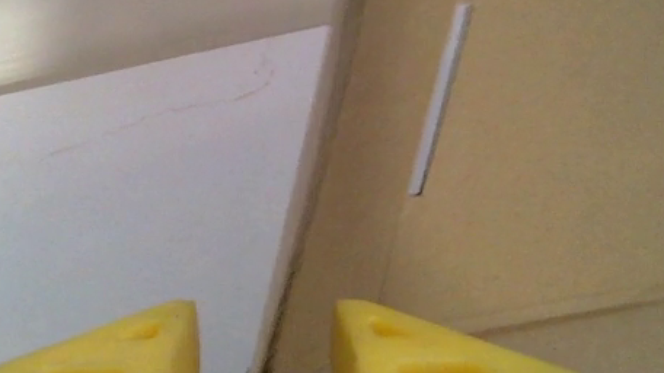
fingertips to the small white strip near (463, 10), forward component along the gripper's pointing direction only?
9.7 centimetres
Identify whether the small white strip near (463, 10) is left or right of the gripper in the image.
right
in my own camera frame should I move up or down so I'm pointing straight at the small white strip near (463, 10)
up
